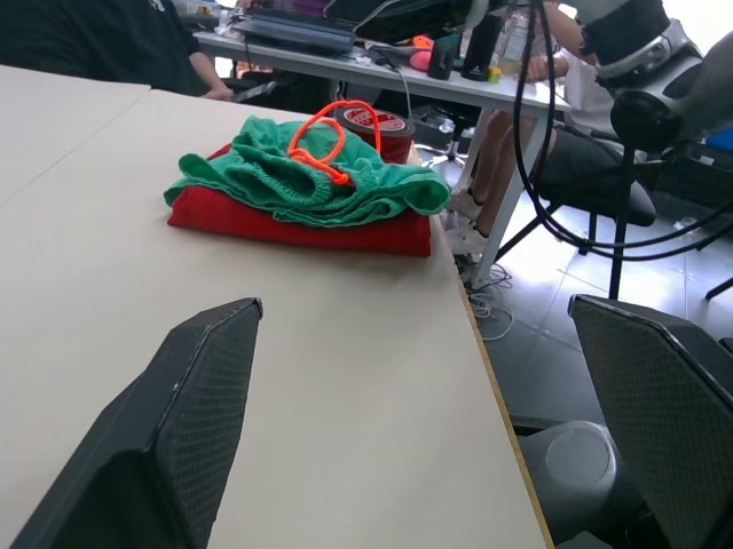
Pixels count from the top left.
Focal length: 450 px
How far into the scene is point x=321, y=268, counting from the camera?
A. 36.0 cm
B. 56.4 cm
A
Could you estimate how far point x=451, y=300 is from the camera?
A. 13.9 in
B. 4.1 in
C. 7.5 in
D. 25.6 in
A
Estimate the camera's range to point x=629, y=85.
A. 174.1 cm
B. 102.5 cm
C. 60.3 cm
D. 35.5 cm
D
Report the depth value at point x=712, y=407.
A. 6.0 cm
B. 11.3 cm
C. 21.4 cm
A
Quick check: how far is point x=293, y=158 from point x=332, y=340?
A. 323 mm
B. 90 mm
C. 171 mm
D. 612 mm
C
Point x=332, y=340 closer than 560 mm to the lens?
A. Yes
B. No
A
